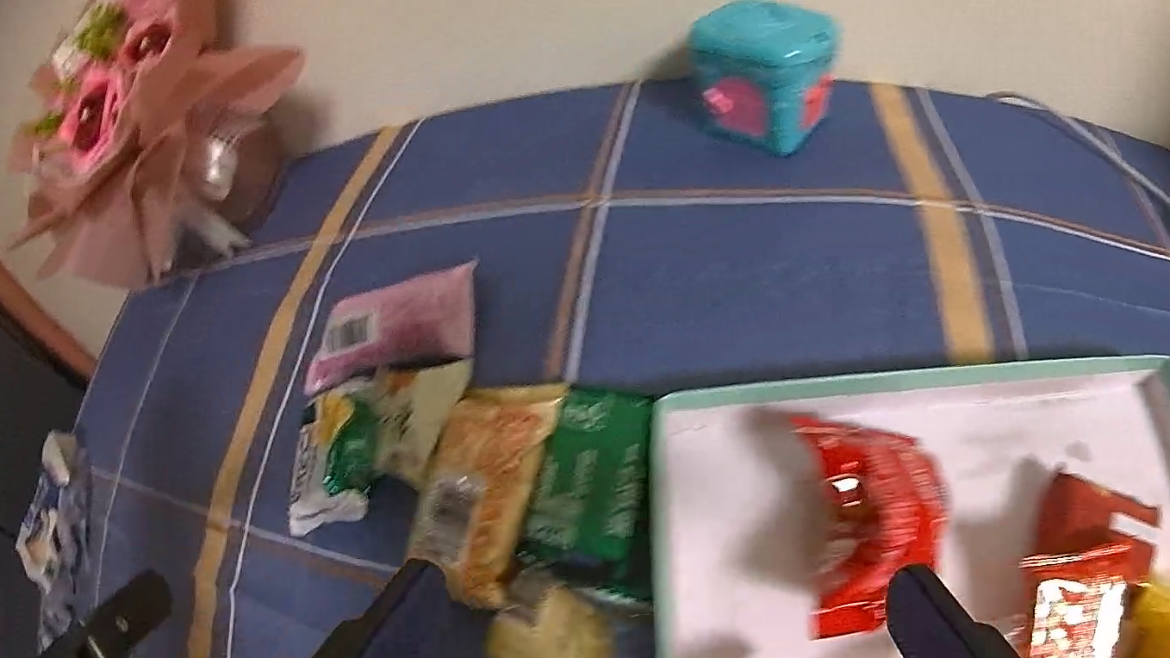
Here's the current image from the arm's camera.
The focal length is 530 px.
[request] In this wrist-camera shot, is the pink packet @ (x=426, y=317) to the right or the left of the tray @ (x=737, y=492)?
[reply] left
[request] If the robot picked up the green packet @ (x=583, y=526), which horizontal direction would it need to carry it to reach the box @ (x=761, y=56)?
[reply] right
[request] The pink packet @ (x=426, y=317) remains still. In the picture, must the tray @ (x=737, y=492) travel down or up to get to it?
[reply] up
